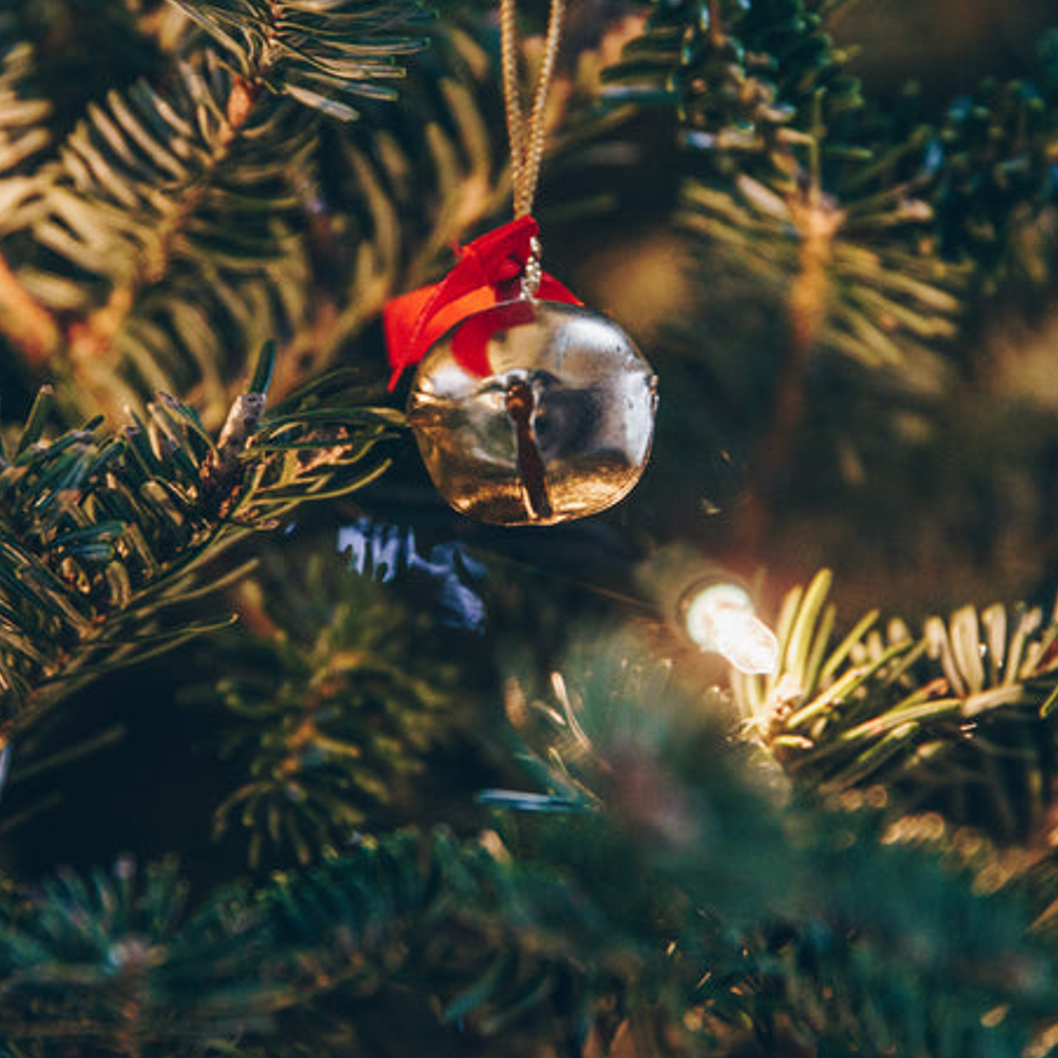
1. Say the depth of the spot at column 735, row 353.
316 millimetres
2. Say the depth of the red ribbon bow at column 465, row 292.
244 millimetres
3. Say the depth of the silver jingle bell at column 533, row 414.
229 millimetres
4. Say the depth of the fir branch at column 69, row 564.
218 millimetres
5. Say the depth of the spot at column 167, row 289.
276 millimetres
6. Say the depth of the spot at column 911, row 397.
322 millimetres
